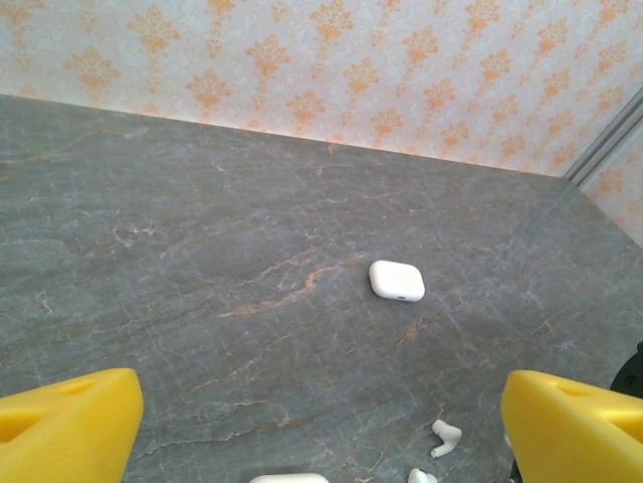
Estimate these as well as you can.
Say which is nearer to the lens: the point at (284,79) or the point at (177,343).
The point at (177,343)
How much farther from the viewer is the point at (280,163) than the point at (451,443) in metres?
Approximately 0.22 metres
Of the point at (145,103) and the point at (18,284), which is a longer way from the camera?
The point at (145,103)
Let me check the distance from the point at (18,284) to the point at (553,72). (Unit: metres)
Approximately 0.79 metres
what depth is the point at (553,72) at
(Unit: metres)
Approximately 0.66 metres
